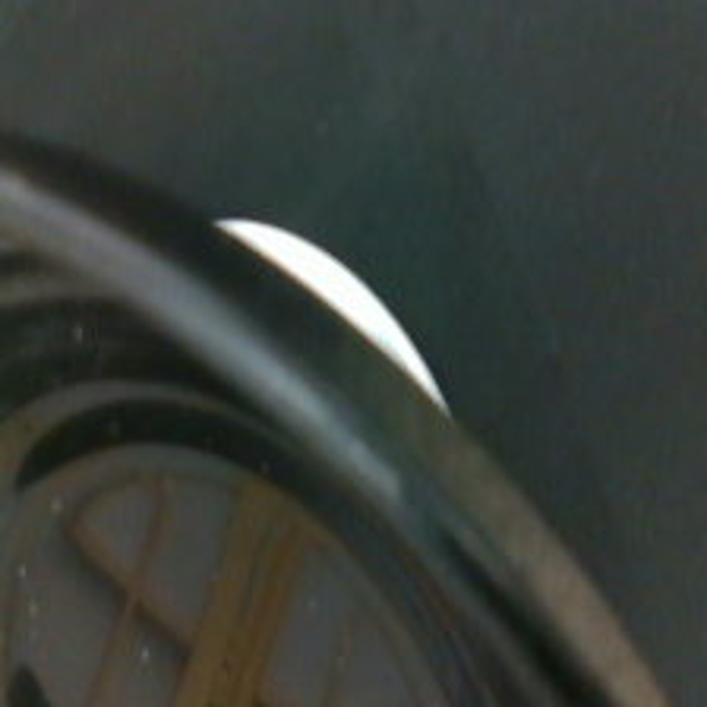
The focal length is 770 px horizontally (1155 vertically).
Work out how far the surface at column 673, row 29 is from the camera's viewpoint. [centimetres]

Approximately 34 cm.

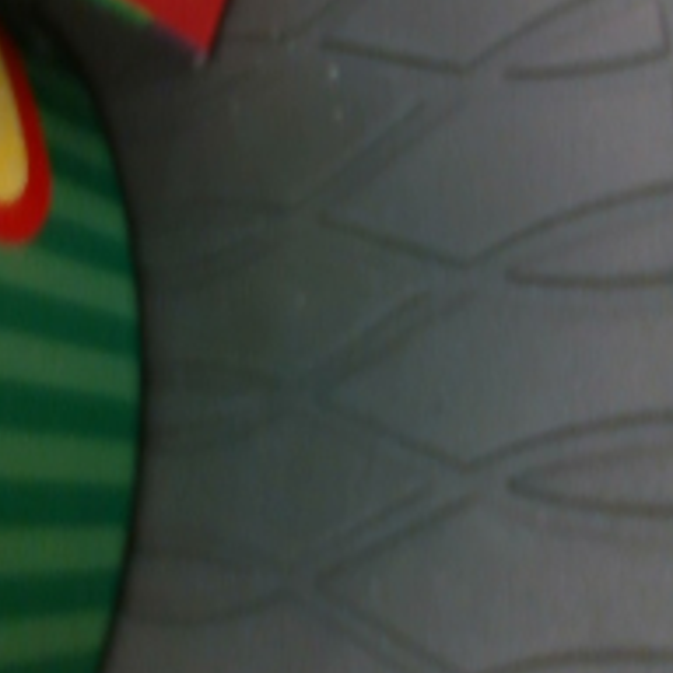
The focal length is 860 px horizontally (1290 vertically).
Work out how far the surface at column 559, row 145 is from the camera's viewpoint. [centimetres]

Approximately 6 cm.

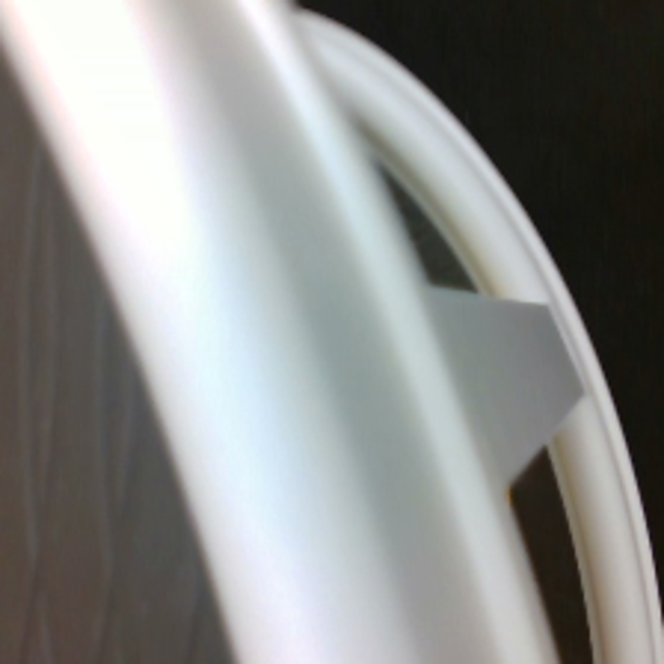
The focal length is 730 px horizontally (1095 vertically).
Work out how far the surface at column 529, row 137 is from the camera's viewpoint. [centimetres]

Approximately 23 cm.

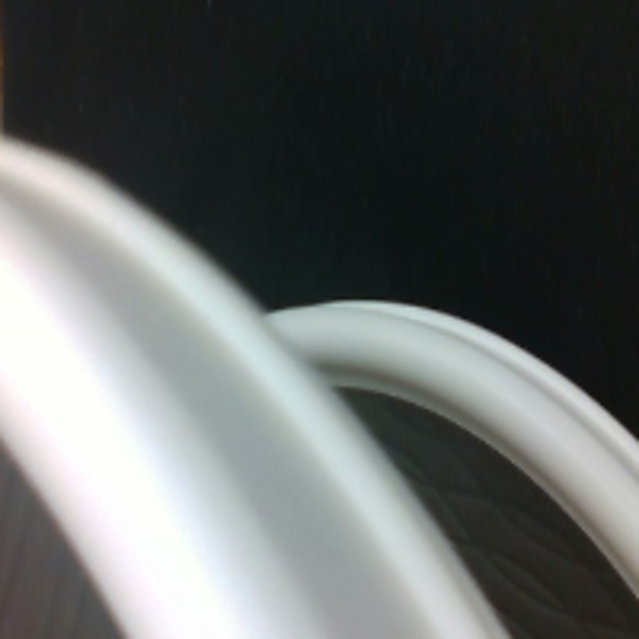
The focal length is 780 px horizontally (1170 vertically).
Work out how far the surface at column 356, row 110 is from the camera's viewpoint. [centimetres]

Approximately 27 cm.

